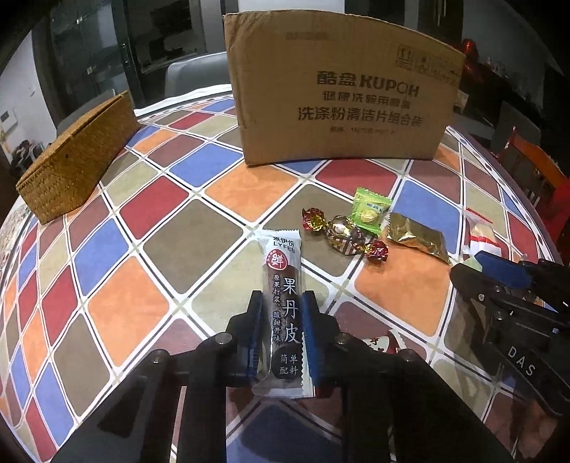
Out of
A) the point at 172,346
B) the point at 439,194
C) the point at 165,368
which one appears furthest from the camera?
the point at 439,194

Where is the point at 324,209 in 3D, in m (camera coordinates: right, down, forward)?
(0.033, -0.025, 0.169)

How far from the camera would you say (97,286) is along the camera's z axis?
134 millimetres

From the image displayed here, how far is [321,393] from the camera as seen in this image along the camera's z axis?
64mm

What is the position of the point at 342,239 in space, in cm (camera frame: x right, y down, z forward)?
(3.8, -0.2, 13.6)

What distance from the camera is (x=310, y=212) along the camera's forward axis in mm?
148

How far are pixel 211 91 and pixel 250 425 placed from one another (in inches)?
24.37

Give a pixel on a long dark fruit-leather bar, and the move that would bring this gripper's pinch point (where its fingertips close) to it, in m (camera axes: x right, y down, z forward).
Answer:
[281,256], offset (0.000, -0.027, -0.006)

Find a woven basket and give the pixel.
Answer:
(71,160)

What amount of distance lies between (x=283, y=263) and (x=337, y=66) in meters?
0.15

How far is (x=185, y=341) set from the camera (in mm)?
113

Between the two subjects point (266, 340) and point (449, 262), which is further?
point (449, 262)

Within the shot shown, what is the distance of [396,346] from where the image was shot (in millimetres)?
105

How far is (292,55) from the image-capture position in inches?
4.63

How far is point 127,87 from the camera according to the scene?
0.93 meters

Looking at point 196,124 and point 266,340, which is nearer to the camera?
point 266,340

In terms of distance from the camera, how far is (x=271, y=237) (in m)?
0.13

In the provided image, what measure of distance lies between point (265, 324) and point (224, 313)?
1.29 inches
